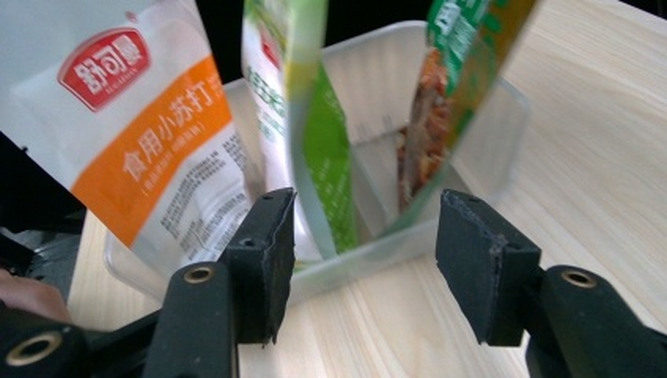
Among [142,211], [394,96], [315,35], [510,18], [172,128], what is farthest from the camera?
[394,96]

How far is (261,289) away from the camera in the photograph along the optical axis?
0.072 metres

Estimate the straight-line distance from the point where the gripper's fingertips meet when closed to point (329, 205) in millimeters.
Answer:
79

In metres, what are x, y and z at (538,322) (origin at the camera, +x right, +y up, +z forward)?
(0.041, -0.027, 0.068)

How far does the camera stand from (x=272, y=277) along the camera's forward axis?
75 millimetres

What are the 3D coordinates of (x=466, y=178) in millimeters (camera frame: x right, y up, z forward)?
(104, 8, 267)

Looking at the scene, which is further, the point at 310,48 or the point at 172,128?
the point at 172,128

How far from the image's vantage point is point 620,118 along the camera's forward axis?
0.274 meters

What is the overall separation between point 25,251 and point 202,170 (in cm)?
137.2

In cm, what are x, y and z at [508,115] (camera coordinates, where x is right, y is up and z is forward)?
(10.3, 4.3, 20.0)

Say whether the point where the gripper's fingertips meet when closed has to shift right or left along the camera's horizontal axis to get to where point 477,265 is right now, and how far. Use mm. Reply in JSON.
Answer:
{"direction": "right", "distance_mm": 25}

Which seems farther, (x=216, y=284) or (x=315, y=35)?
(x=315, y=35)

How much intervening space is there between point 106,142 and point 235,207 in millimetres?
90

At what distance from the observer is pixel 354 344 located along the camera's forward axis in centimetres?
21.2

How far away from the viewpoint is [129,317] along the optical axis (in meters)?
0.257

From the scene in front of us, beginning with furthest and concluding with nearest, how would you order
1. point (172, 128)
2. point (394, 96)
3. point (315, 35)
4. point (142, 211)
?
point (394, 96)
point (172, 128)
point (142, 211)
point (315, 35)

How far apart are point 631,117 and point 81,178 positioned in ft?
1.213

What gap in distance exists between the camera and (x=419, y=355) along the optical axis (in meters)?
0.201

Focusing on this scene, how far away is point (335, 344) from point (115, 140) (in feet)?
0.547

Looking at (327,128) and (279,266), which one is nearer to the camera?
(279,266)

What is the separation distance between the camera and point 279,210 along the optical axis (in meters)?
0.089

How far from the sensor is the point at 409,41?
26.4 cm

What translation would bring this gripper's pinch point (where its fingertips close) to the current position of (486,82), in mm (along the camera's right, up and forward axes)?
(56, 51, 30)

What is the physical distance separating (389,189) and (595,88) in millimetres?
207

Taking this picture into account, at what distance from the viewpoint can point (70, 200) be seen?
1.048m

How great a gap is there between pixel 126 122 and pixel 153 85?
25mm

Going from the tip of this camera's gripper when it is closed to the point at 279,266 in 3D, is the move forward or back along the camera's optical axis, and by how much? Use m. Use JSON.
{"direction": "back", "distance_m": 0.031}
